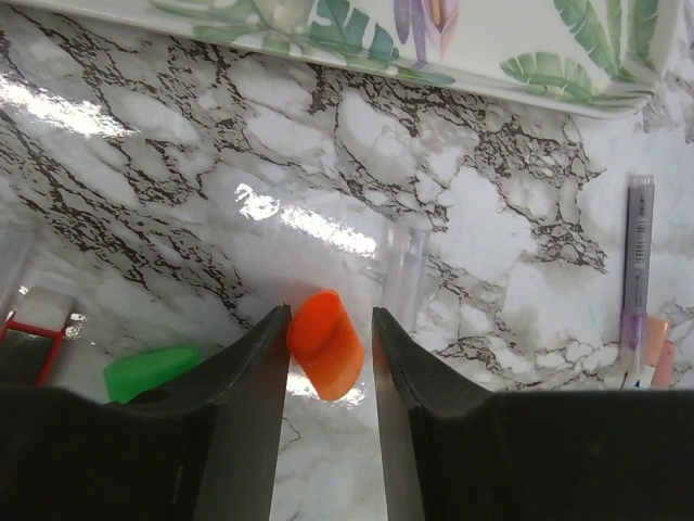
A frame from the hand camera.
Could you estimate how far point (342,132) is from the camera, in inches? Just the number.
5.9
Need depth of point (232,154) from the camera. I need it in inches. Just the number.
5.3
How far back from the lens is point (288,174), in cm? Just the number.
14.4
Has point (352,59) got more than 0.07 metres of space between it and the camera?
Yes.
